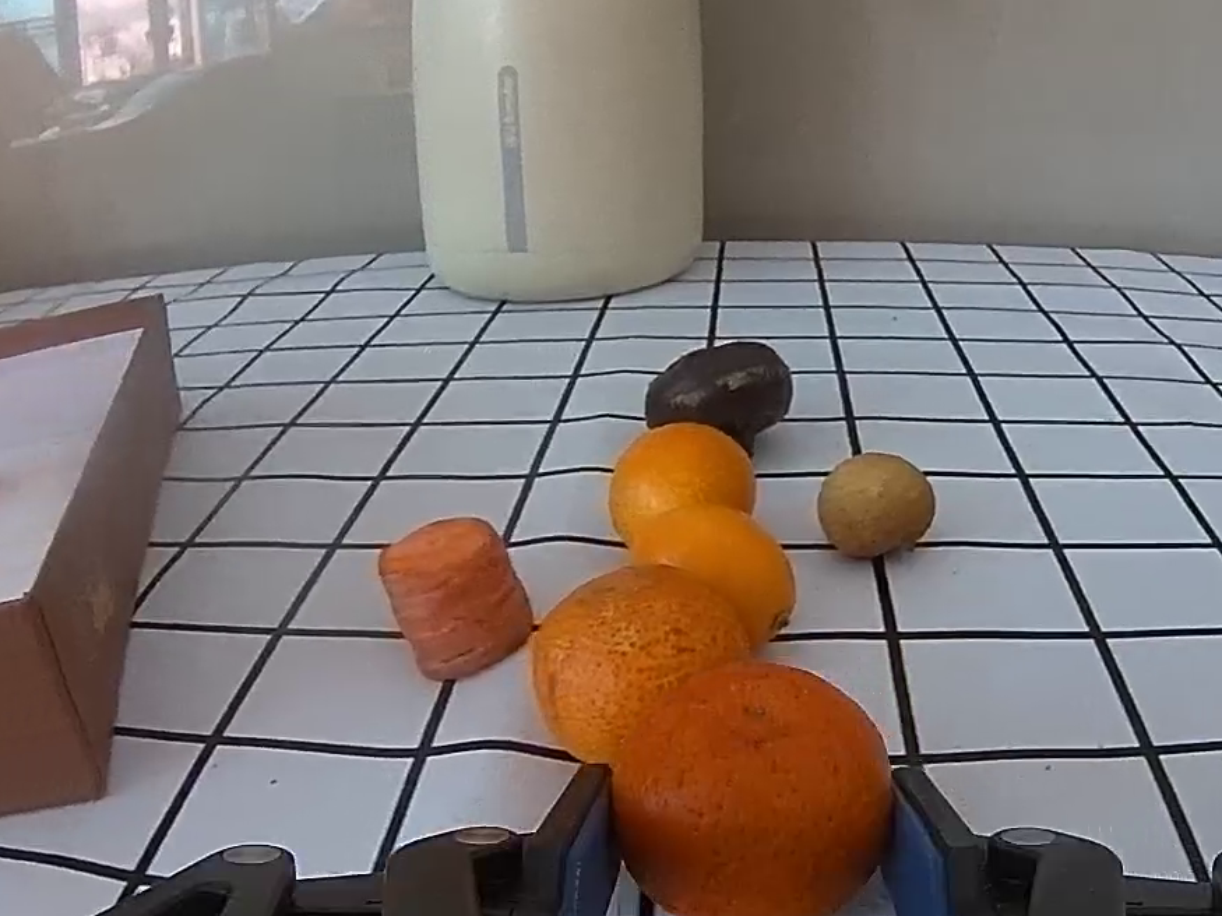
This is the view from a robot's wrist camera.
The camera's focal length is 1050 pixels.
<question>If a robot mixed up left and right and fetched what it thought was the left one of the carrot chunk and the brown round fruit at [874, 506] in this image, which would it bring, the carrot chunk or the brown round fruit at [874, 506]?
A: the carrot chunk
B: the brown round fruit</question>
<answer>B</answer>
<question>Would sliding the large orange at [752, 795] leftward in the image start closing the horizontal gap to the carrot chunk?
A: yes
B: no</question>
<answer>A</answer>
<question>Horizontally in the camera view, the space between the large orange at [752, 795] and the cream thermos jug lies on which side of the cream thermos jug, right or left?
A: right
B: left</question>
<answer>A</answer>
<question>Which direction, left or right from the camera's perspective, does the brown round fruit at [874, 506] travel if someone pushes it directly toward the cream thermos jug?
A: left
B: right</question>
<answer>A</answer>
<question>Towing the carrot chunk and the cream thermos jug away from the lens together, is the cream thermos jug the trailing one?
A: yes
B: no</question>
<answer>B</answer>
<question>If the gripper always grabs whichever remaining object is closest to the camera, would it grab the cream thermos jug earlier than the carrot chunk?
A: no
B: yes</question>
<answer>A</answer>
